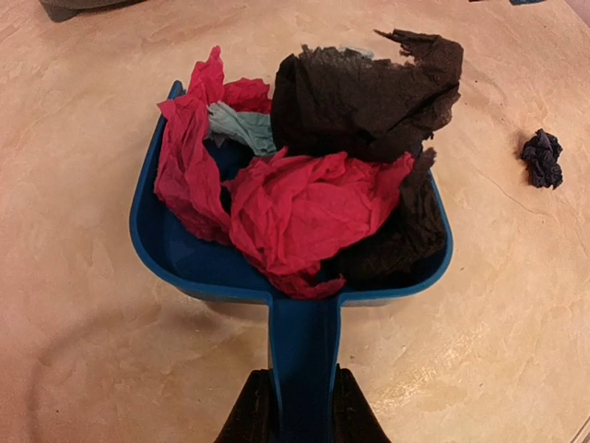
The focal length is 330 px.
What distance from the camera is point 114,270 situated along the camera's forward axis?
13.9 cm

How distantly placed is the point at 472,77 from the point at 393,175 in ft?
0.601

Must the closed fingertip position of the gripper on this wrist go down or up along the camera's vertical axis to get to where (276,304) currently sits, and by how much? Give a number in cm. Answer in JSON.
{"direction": "up", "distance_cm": 2.7}

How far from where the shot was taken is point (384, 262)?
97 millimetres

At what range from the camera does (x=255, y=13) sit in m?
0.201

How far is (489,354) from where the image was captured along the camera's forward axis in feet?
0.474

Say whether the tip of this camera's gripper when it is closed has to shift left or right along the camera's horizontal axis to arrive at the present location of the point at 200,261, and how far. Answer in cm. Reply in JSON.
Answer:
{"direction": "left", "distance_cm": 3.7}

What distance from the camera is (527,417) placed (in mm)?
134

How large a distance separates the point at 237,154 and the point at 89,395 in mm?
134

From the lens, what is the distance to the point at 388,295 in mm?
96

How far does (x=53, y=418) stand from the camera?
4.36 inches

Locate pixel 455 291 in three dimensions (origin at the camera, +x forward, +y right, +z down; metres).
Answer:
(0.154, 0.083, 0.036)

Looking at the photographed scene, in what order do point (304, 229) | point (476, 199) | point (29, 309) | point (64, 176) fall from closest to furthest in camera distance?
point (304, 229) → point (29, 309) → point (64, 176) → point (476, 199)

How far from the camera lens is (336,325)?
0.089 metres

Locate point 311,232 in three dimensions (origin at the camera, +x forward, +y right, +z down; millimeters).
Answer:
(89, 4, 3)

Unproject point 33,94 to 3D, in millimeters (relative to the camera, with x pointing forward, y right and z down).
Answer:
(164, -184, -89)

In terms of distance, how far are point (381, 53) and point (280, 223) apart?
0.571ft

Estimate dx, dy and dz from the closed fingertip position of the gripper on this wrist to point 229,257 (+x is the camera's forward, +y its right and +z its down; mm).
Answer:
(26, -26, -38)

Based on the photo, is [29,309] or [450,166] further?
[450,166]

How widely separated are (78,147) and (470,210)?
229mm

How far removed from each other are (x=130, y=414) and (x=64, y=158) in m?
0.142

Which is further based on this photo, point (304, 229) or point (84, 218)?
point (84, 218)

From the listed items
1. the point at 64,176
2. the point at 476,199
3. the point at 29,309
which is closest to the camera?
the point at 29,309

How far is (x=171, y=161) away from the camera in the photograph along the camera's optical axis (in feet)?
0.361

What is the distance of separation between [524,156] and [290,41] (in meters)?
0.176

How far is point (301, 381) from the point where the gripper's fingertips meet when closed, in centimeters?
1.4

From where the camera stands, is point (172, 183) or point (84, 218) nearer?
point (172, 183)
